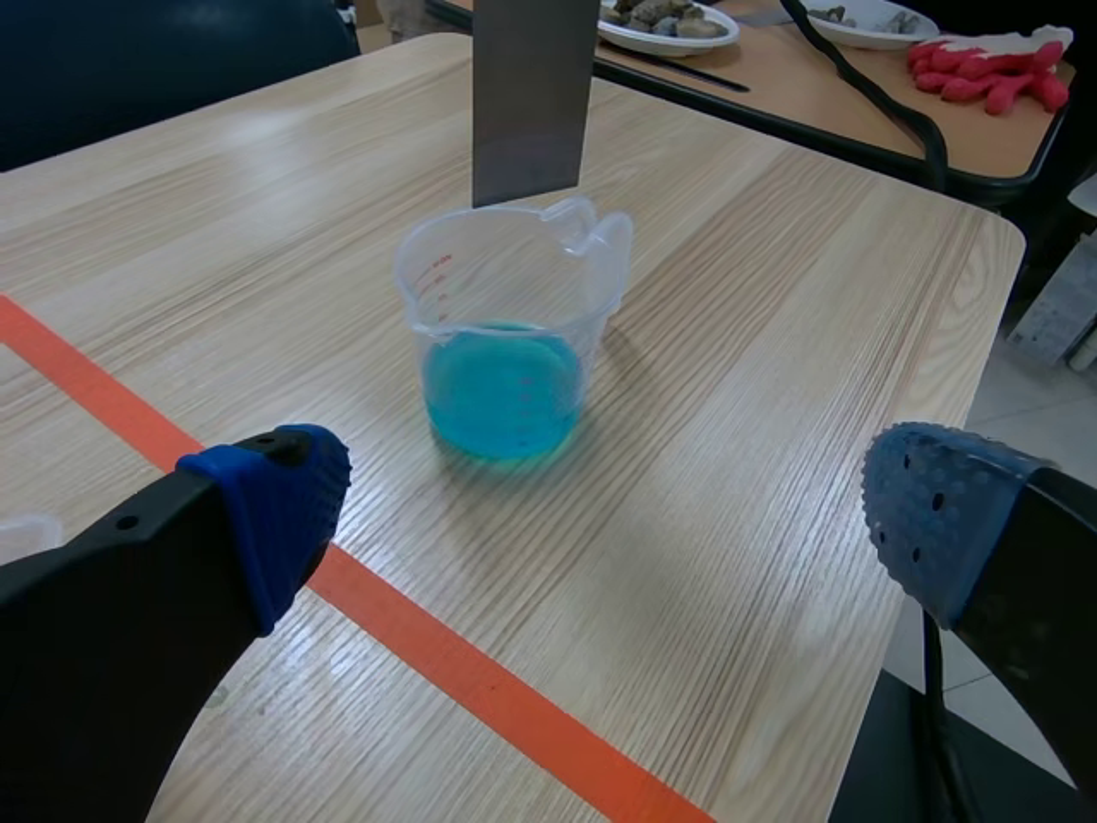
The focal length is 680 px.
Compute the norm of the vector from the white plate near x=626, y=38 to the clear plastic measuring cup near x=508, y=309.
19.3in

